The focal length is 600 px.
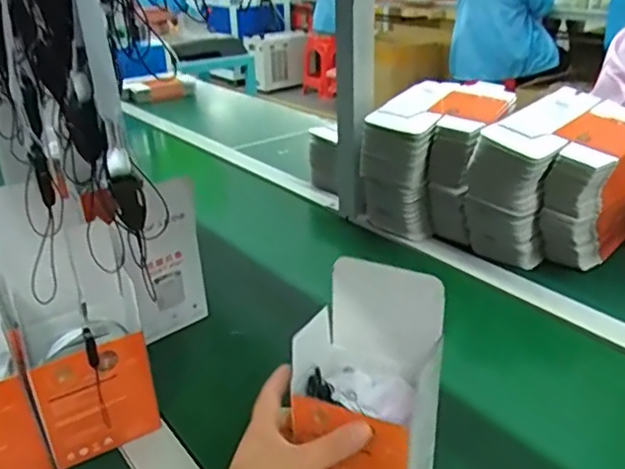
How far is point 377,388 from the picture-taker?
1.379 ft

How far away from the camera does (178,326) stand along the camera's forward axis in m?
0.66

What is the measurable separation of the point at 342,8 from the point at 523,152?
293 millimetres

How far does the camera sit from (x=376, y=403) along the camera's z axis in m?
0.41

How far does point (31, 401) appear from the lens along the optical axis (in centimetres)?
44.4

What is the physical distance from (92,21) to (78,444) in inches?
14.88

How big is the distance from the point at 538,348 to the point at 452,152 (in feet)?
1.00

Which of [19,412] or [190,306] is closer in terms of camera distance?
[19,412]

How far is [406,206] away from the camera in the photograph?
2.675ft

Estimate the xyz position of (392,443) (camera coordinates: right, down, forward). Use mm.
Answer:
(53, 139, 401)

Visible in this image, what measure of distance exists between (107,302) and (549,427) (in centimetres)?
65.1

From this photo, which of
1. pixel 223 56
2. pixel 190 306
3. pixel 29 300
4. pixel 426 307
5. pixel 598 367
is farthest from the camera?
pixel 223 56

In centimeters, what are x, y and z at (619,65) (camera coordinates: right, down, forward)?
(45.6, -25.0, 89.5)

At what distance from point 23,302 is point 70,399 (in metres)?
0.08

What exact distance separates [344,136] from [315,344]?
0.48 metres

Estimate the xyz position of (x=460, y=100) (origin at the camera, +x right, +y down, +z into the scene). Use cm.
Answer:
(21.5, -19.5, 87.5)

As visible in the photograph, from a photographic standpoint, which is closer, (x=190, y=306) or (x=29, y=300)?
(x=29, y=300)

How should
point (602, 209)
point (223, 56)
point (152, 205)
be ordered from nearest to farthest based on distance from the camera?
point (152, 205), point (602, 209), point (223, 56)

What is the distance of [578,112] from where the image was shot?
79.4 cm

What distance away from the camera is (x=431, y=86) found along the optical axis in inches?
35.99

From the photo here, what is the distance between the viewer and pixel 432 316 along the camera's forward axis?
0.40 m

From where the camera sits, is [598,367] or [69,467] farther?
[598,367]

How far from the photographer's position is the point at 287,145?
4.110 feet
